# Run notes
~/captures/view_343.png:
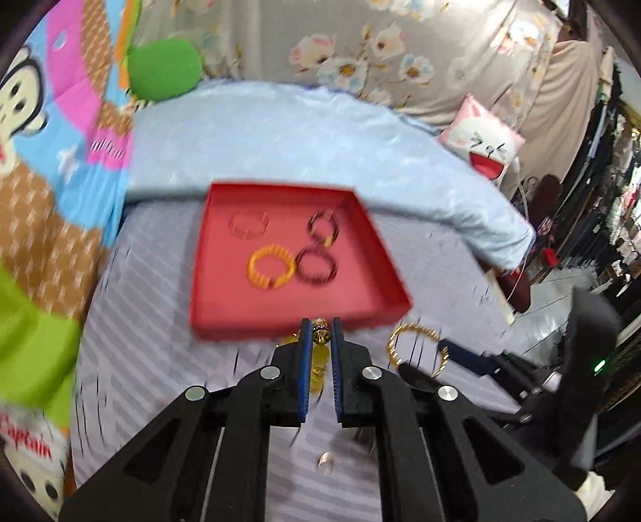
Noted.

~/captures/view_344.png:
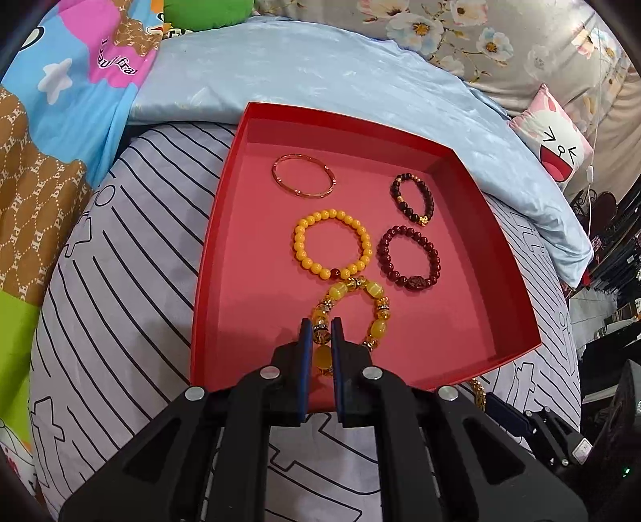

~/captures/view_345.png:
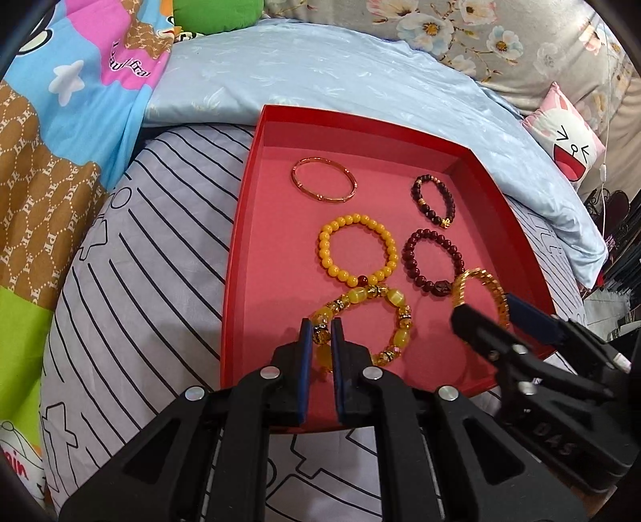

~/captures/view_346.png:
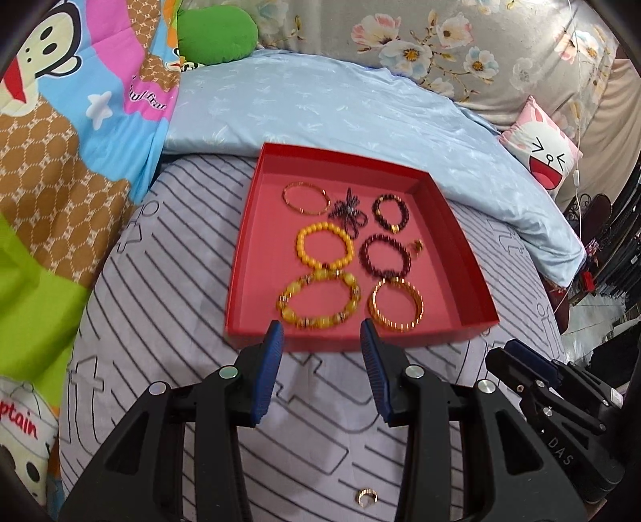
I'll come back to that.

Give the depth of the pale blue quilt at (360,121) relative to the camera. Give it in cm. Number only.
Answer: 41.6
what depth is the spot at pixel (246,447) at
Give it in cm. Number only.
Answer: 13.9
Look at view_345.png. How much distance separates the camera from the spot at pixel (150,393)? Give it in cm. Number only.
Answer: 10.5
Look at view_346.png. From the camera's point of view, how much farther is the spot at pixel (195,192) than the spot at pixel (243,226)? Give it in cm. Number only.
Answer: 7.7
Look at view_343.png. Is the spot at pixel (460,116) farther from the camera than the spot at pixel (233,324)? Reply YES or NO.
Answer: YES.
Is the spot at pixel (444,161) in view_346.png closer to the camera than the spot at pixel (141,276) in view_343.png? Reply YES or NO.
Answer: NO.
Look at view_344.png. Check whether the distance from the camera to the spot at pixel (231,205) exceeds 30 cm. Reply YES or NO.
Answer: NO.
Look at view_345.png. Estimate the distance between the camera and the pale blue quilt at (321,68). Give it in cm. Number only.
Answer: 30.8
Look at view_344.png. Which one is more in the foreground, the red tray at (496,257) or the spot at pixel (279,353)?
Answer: spot at pixel (279,353)
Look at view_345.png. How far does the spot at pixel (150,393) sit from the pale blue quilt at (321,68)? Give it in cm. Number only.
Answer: 44.8
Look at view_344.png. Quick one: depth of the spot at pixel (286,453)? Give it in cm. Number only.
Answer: 11.1
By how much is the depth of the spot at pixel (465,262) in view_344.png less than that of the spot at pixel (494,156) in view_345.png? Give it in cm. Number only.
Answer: 6.9
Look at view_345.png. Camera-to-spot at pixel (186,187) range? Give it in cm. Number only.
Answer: 18.5
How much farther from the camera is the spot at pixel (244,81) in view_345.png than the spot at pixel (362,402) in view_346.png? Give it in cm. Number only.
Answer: 5.6
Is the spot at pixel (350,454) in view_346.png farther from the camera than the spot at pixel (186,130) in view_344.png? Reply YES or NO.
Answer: NO.
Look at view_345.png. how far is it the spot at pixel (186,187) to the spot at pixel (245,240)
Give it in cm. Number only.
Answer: 9.0
